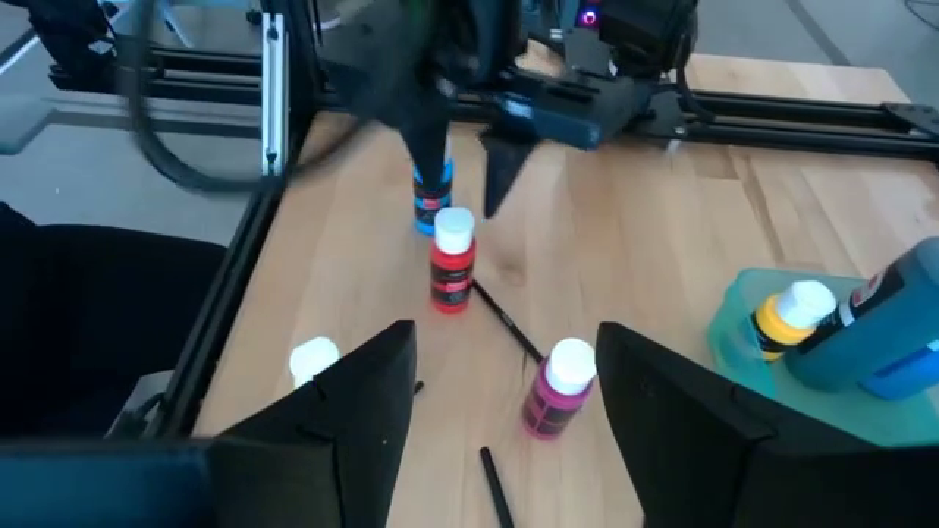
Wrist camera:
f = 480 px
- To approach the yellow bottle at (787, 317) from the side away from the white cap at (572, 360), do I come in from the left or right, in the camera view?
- Right.
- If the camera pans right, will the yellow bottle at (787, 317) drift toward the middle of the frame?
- Yes.
